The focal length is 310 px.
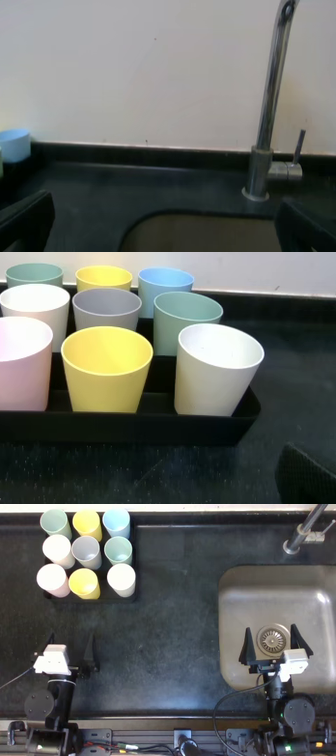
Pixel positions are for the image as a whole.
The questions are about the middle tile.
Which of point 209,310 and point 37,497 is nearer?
point 37,497

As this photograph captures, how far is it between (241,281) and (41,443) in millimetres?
382

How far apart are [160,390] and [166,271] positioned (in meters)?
0.187

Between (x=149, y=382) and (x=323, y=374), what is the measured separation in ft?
0.782

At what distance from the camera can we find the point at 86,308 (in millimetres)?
340

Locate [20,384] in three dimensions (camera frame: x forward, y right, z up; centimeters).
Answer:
(23.5, -11.7, -0.6)

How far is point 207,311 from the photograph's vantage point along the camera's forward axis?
1.185 feet

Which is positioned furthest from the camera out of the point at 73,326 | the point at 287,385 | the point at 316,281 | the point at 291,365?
the point at 316,281

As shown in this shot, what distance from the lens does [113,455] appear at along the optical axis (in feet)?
0.904

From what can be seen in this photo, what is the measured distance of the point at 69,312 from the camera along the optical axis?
35.1 centimetres

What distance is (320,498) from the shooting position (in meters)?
0.087

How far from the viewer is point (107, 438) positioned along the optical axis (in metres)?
0.274

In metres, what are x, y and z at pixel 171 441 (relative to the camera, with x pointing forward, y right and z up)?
(0.288, 0.002, -0.056)

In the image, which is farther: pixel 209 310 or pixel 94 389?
pixel 209 310

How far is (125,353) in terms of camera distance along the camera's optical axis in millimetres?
284

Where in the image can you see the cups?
(107, 367)

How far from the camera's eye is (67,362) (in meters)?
0.234

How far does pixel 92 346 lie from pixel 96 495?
0.414 feet
